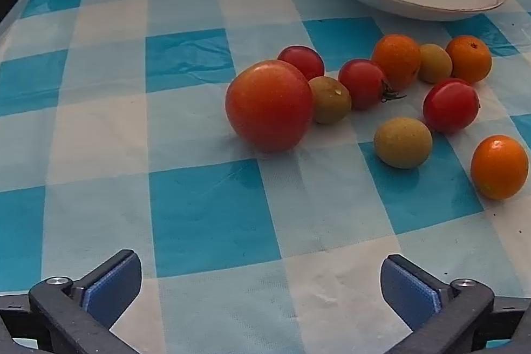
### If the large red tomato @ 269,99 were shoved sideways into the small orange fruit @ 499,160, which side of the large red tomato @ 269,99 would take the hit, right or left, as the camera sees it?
right

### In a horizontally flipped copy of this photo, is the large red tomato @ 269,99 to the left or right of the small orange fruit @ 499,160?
right

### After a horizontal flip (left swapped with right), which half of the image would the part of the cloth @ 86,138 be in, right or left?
right

